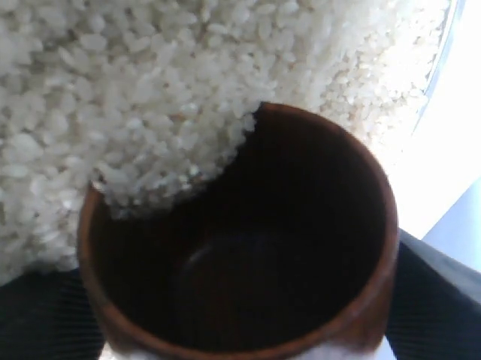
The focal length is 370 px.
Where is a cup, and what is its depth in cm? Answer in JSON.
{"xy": [269, 266], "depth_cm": 12.7}
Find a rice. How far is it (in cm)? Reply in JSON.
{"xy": [155, 120], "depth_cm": 9.0}
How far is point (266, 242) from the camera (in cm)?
13.0
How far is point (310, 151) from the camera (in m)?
0.10
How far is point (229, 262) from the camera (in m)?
0.13
